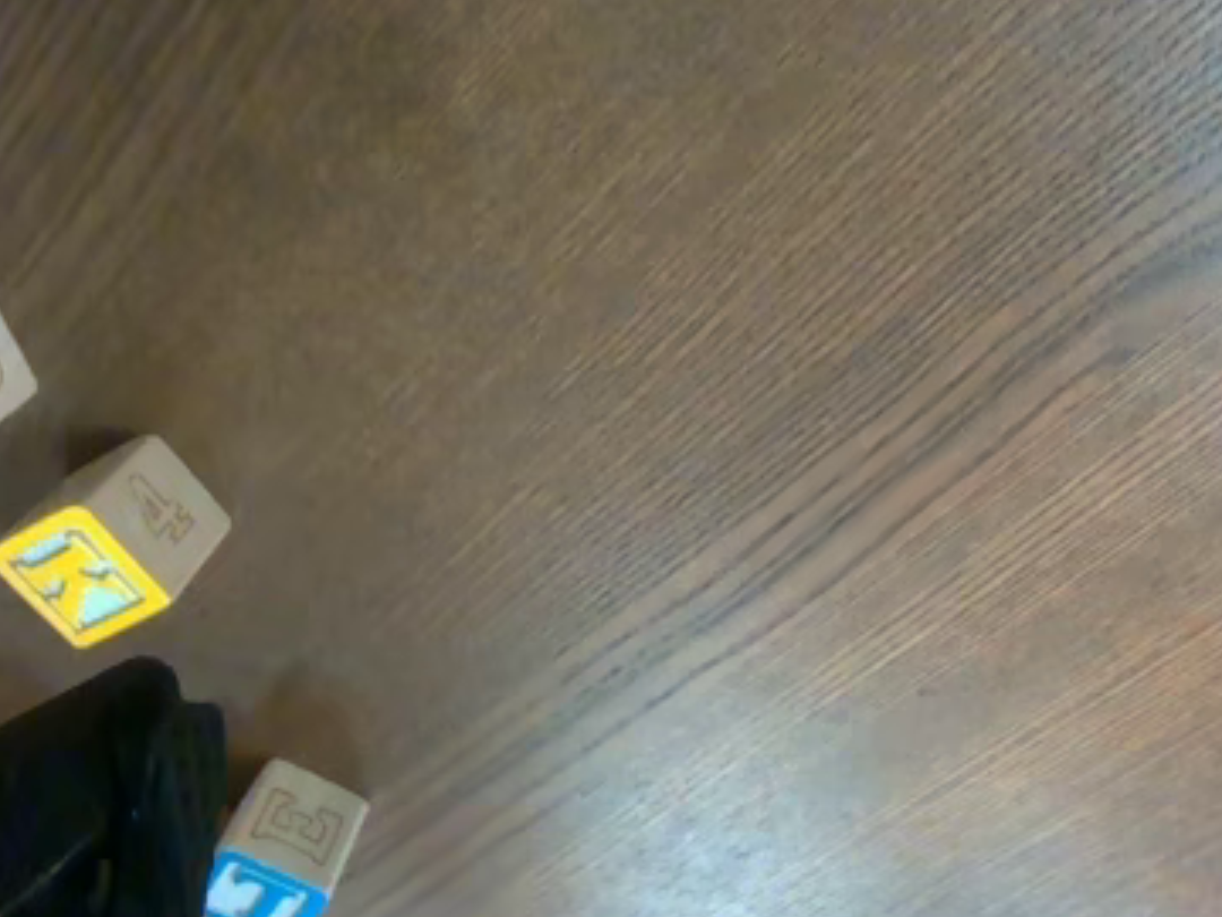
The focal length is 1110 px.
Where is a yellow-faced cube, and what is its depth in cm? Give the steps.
Pixel: (100, 562)
Edges: (62, 486), (169, 604)
Apparent size = √((169 − 62)² + (604 − 486)²) = 159 px
Actual size ≈ 3.4 cm
Distance from the camera = focal length × actual size ÷ apparent size = 1110 × 3.4 ÷ 159 = 23.7 cm
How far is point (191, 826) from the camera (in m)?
0.086
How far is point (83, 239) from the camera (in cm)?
23.7
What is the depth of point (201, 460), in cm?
26.0
